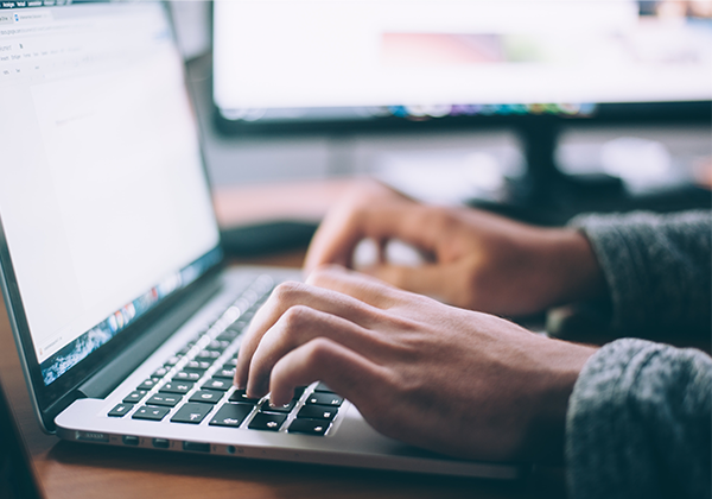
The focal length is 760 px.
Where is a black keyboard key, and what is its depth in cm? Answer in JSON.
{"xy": [231, 415], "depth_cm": 34.0}
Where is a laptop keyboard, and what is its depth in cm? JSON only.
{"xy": [214, 387], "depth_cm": 36.3}
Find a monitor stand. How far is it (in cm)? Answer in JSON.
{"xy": [576, 190], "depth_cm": 68.5}
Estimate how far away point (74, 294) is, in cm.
37.0
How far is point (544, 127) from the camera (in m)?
0.676
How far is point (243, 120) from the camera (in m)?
0.642
